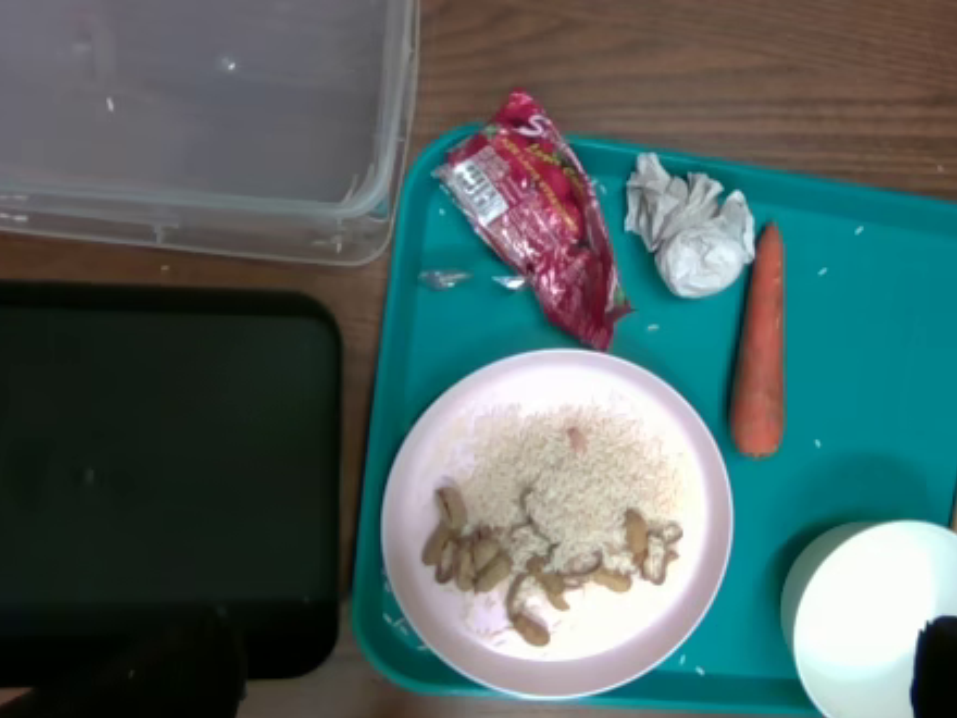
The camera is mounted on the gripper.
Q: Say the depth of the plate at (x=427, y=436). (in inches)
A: I'd say 14.5in.
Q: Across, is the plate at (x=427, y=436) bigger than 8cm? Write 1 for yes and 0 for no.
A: 1
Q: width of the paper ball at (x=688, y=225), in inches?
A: Roughly 2.9in.
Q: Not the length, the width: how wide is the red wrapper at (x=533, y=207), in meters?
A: About 0.058m, judging by the image.
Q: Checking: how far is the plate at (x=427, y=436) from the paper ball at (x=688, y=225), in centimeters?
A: Looks like 17.4cm.
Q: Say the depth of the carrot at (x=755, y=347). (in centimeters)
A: Looks like 38.5cm.
